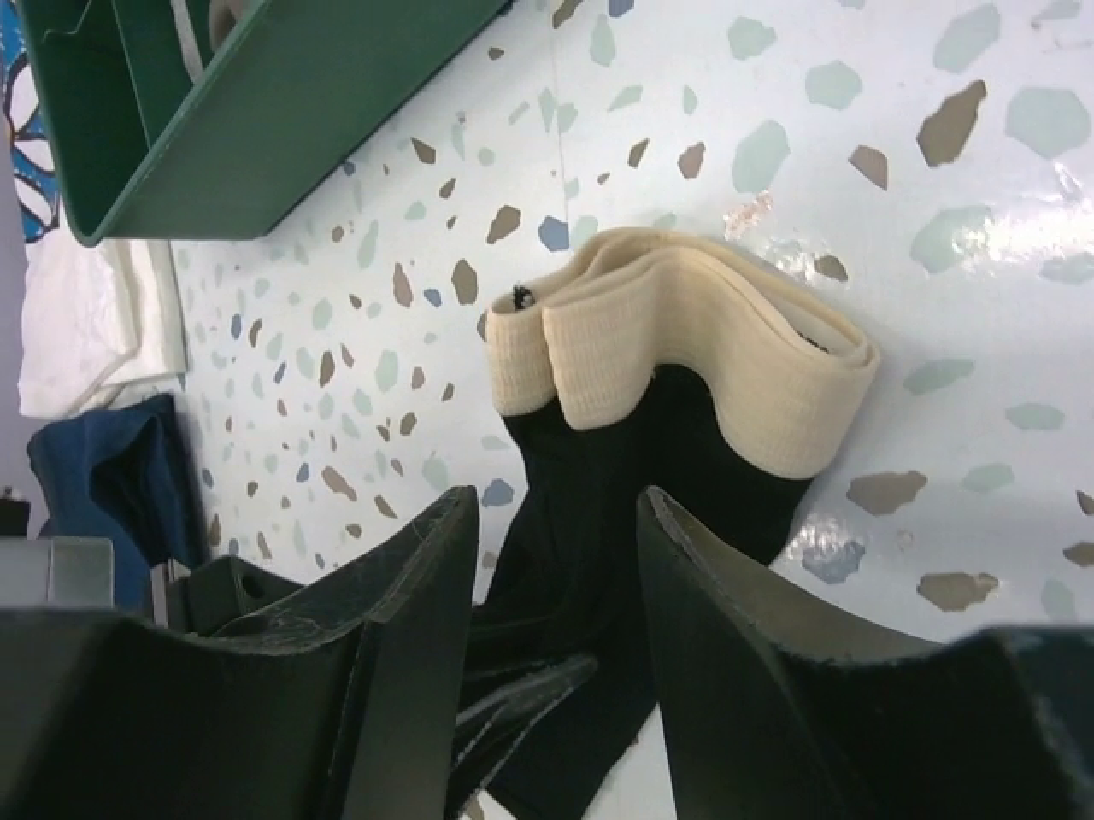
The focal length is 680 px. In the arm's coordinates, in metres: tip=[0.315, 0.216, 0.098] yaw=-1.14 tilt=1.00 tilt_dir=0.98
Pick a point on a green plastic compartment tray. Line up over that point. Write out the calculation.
Green plastic compartment tray: pixel (291, 103)
Spot straight below the gripper: (703, 465)
Error right in the image ≈ -0.152 m
Error up in the image ≈ 0.131 m
Image right, in the arm's axes = (cos(yaw), sin(yaw)) = (cos(-1.14), sin(-1.14)) = (0.418, -0.909)
Image up, in the arm's axes = (-sin(yaw), cos(yaw)) = (0.909, 0.418)
Move = error right × image right + error up × image up = -0.152 × (0.418, -0.909) + 0.131 × (0.909, 0.418) = (0.056, 0.193) m
Goal = tip + move = (0.315, 0.216) + (0.056, 0.193) = (0.371, 0.409) m
Length of the move = √(0.056² + 0.193²) = 0.201 m
Lined up to begin with (within 0.02 m)? 0.201 ≥ 0.02, so no
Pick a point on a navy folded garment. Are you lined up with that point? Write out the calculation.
Navy folded garment: pixel (86, 479)
Spot straight below the gripper: (703, 465)
Error right in the image ≈ -0.397 m
Error up in the image ≈ -0.039 m
Image right, in the arm's axes = (cos(yaw), sin(yaw)) = (cos(-1.14), sin(-1.14)) = (0.418, -0.909)
Image up, in the arm's axes = (-sin(yaw), cos(yaw)) = (0.909, 0.418)
Move = error right × image right + error up × image up = -0.397 × (0.418, -0.909) + (-0.039) × (0.909, 0.418) = (-0.201, 0.345) m
Goal = tip + move = (0.315, 0.216) + (-0.201, 0.345) = (0.114, 0.561) m
Length of the move = √((-0.201)² + 0.345²) = 0.399 m
Lined up (within 0.02 m)? 0.399 ≥ 0.02, so no
